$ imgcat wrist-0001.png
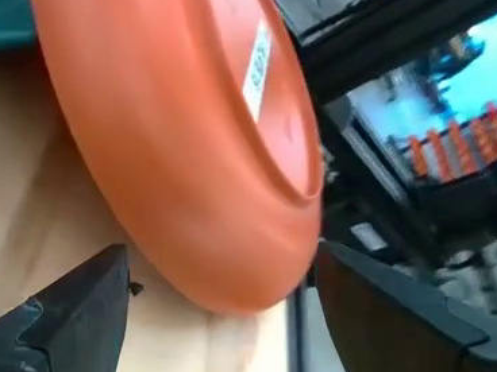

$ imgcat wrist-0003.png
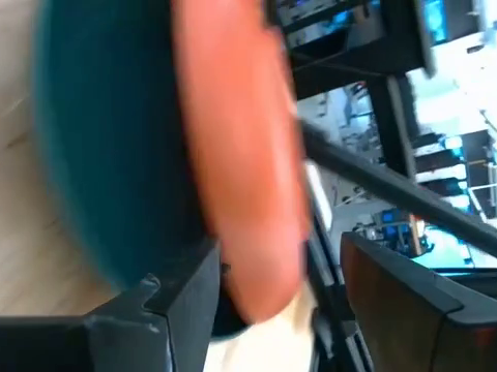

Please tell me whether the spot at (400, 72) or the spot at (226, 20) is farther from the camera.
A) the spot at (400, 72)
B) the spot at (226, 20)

A) the spot at (400, 72)

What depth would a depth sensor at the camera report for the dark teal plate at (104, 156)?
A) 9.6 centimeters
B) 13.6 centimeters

B) 13.6 centimeters

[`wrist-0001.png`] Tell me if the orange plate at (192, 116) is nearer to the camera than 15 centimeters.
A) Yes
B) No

A) Yes

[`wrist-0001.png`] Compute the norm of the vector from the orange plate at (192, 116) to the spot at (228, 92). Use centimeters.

2.0 centimeters

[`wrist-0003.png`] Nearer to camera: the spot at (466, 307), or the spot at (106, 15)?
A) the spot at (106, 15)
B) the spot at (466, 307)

B) the spot at (466, 307)

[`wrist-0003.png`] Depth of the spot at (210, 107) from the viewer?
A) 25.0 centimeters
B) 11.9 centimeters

B) 11.9 centimeters

